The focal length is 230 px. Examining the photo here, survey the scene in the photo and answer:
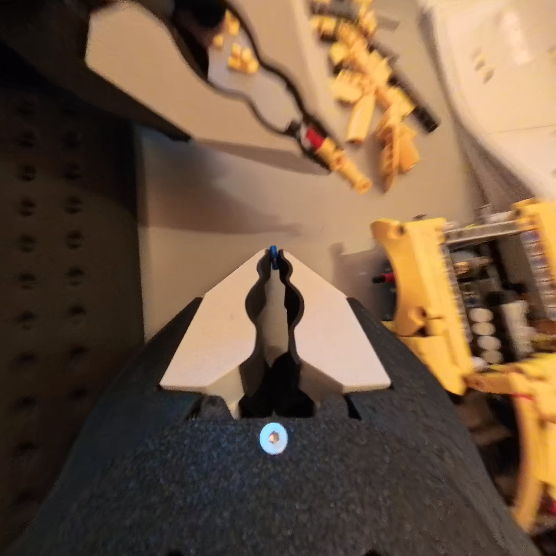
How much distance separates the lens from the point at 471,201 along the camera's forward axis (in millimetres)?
195

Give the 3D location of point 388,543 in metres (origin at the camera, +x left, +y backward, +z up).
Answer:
(-0.018, -0.037, -0.042)

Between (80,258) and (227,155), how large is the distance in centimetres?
11.8

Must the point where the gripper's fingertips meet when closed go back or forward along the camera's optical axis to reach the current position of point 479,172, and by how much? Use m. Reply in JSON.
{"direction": "forward", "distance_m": 0.043}

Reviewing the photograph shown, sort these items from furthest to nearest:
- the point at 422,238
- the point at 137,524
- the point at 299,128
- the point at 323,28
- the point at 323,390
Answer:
the point at 323,28, the point at 422,238, the point at 299,128, the point at 323,390, the point at 137,524

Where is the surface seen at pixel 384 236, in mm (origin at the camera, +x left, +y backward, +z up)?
(-64, -141, 25)

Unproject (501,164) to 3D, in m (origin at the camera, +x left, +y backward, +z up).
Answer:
(-0.172, -0.180, 0.088)

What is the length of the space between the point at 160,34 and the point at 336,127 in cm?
7.2

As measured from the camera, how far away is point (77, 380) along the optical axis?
12.4 centimetres

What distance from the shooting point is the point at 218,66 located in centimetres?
18.6

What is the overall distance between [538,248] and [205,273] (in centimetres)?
21.0

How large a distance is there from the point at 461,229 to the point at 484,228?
0.058 feet

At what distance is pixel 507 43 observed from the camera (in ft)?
0.726

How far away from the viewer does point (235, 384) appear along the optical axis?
0.223 feet

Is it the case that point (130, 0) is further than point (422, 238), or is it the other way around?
point (422, 238)

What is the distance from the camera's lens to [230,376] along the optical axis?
0.067m

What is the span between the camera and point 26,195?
0.134 m

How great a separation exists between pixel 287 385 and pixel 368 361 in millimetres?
91

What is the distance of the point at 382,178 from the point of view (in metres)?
0.189

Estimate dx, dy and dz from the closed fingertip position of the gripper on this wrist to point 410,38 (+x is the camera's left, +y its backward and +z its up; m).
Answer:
(-0.122, -0.061, 0.204)

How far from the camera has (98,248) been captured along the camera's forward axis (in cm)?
13.6

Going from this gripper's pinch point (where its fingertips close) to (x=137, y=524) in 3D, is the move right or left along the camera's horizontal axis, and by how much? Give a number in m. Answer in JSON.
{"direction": "left", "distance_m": 0.023}

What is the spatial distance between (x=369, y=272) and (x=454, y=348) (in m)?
0.071

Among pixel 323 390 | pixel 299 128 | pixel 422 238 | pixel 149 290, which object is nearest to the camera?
pixel 323 390

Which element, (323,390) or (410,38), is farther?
(410,38)

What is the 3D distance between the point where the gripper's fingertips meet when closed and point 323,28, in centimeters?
20.2
